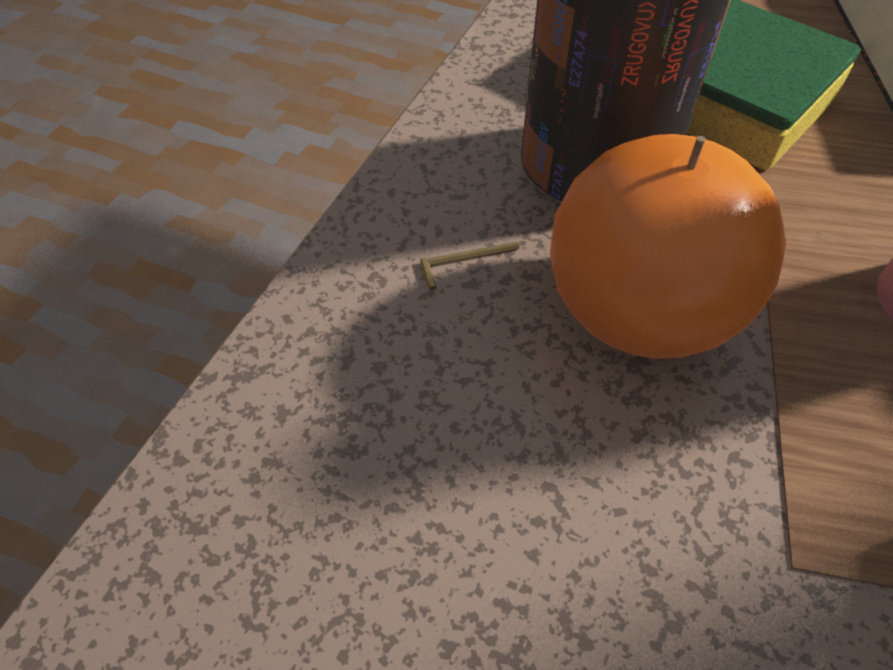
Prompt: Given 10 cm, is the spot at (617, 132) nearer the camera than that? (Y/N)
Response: N.

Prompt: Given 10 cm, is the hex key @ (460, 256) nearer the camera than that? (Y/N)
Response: N.

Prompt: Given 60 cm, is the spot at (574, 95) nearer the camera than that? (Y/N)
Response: Y.

